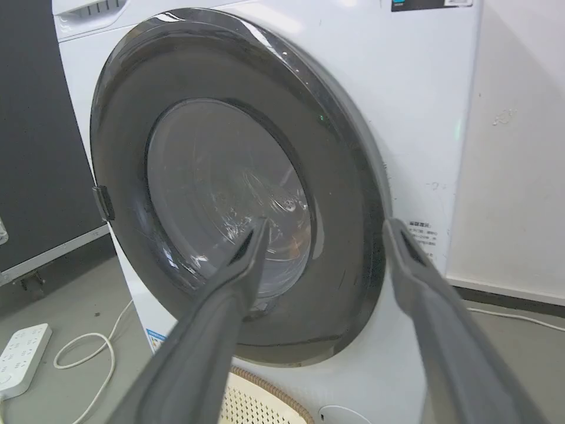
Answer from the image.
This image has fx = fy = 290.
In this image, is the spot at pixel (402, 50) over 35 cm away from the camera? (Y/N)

N

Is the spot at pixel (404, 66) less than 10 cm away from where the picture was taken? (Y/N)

N

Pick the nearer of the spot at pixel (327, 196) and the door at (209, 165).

spot at pixel (327, 196)

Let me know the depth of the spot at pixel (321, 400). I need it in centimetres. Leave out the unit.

49.0

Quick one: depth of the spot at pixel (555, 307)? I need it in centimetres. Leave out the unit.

70.3

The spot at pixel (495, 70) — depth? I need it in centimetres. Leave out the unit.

61.6

